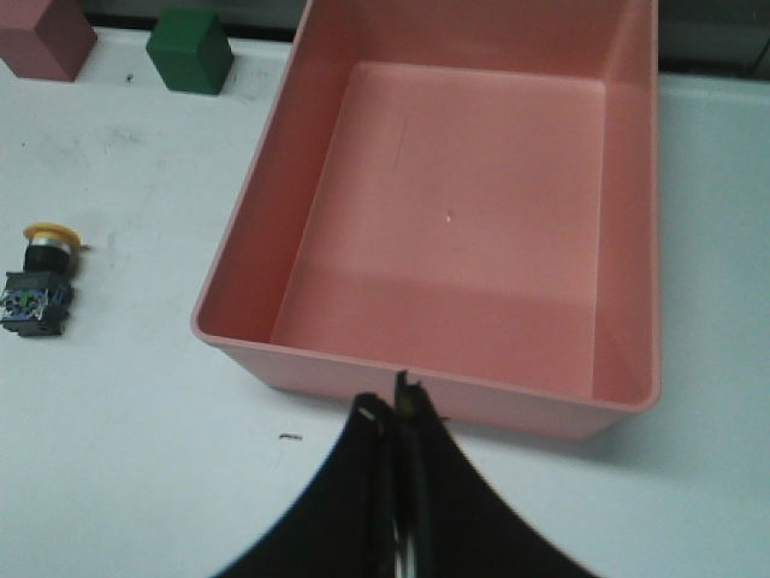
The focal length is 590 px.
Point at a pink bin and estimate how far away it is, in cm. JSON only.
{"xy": [445, 219], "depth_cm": 45.0}
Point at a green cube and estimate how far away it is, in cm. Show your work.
Location: (188, 47)
Opposite edges: (147, 47), (232, 54)
Size in pixels = √((232 - 147)² + (54 - 47)²) = 85 px
Actual size ≈ 7.3 cm
Distance = focal length × actual size / size in pixels = 590 × 7.3 / 85 = 50.7 cm
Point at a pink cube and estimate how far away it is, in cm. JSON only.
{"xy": [46, 35], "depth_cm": 51.9}
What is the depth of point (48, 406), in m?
0.411
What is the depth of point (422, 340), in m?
0.405
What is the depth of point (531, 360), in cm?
39.2
